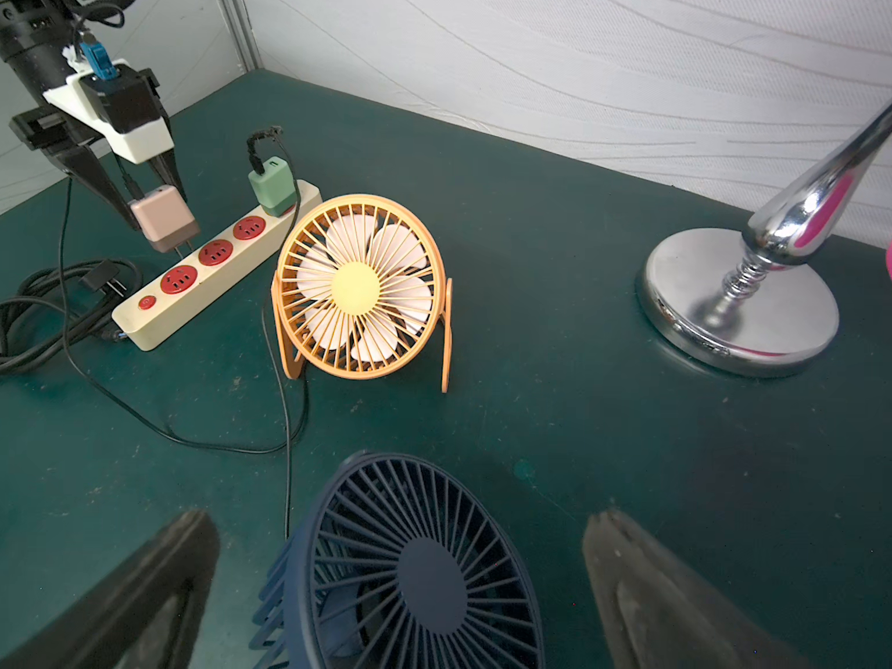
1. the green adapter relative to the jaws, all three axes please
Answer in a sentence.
To land the fingertips on the green adapter, translate the gripper 13 centimeters left, 1 centimeter up and 39 centimeters forward.
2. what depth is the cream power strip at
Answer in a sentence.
The depth of the cream power strip is 40 centimeters.
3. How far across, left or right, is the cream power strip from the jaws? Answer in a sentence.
The lateral shift required before the jaws line up with the cream power strip is 21 centimeters left.
